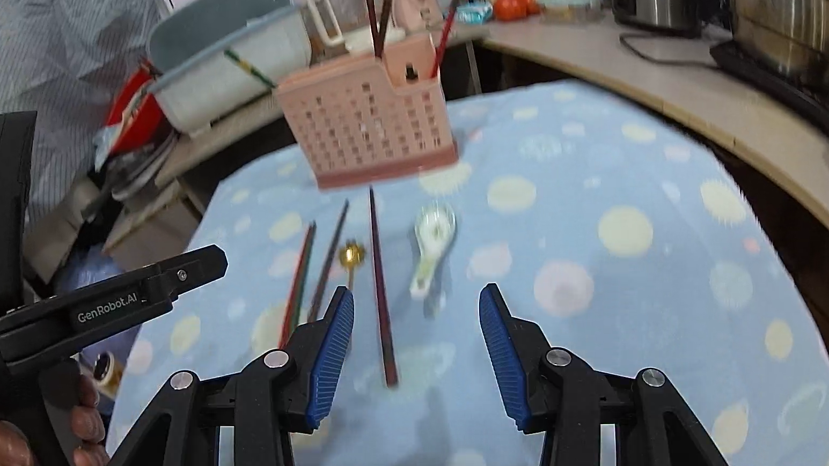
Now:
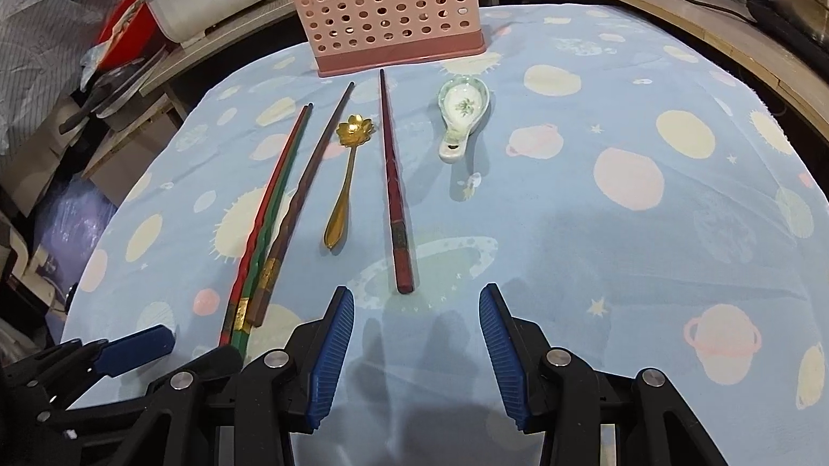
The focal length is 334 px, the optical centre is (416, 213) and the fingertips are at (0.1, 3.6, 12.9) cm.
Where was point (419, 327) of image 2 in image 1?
[401, 411]
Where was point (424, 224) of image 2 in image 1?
[404, 340]
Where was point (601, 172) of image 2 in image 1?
[540, 286]
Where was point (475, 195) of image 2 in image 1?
[441, 313]
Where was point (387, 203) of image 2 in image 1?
[378, 318]
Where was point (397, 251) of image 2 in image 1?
[385, 358]
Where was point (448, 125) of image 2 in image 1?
[421, 254]
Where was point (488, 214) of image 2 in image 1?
[450, 328]
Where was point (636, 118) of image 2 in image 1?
[579, 224]
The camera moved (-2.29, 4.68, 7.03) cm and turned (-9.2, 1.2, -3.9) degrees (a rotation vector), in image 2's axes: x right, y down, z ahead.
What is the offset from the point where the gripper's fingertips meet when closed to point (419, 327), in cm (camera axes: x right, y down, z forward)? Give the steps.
Same point in image 1: (401, 411)
Lens distortion: too large to triangulate
Depth by eye ≈ 14.0 cm
Right of the camera ≈ 0.1 cm
Down from the camera ≈ 5.0 cm
From the fingertips = (right, down, depth) − fingertips = (0.1, 5.0, 14.0) − (0.1, 3.6, 12.9) = (0.0, 1.4, 1.1) cm
Would closing now pinch that exact spot? maybe
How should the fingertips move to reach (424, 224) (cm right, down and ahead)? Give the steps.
Same point in image 1: (404, 340)
Lens distortion: too large to triangulate
Depth by eye ≈ 17.7 cm
Right of the camera = (x − centre x) × depth ÷ focal length = (424 − 416) × 17.7 ÷ 334 = 0.4 cm
Down from the camera = (y − centre y) × depth ÷ focal length = (224 − 213) × 17.7 ÷ 334 = 0.6 cm
From the fingertips = (right, down, depth) − fingertips = (0.4, 0.6, 17.7) − (0.1, 3.6, 12.9) = (0.3, -3.0, 4.8) cm
Would closing now pinch that exact spot? no
